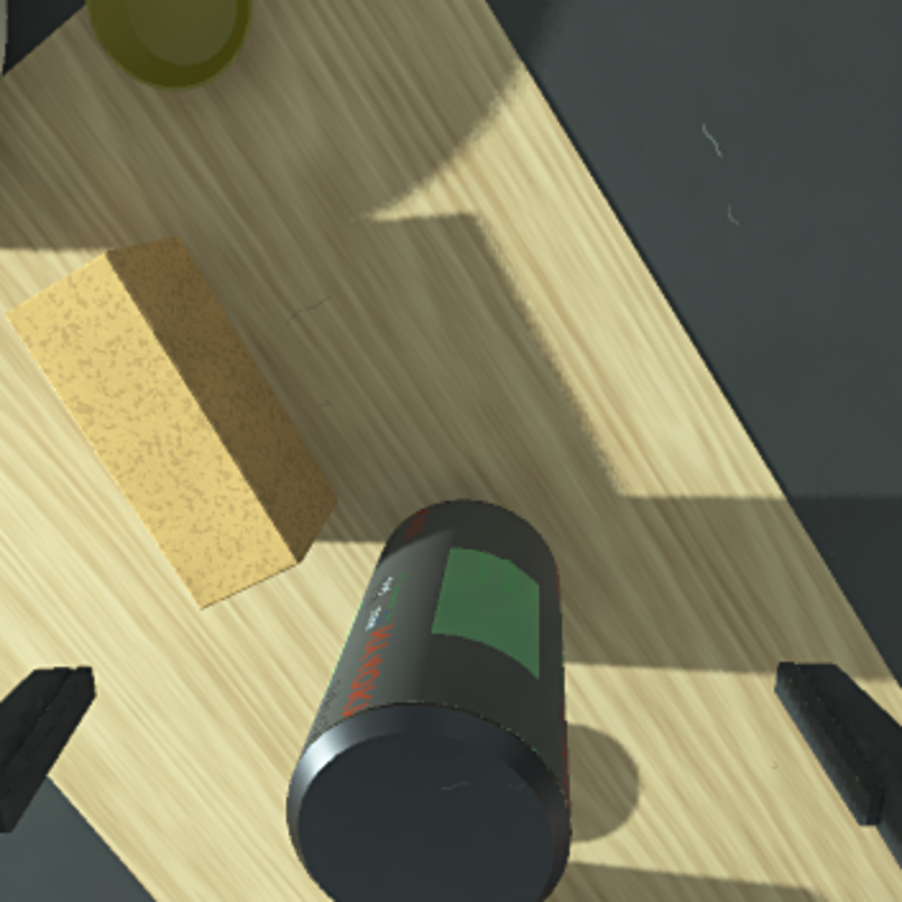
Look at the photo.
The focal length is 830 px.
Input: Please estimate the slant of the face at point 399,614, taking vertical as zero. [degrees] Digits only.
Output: 0
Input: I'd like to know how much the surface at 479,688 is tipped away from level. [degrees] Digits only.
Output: 90
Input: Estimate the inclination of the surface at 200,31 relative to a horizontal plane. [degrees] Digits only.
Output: 0
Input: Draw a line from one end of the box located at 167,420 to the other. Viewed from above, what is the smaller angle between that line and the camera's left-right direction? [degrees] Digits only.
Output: 61
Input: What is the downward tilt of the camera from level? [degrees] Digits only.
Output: 69
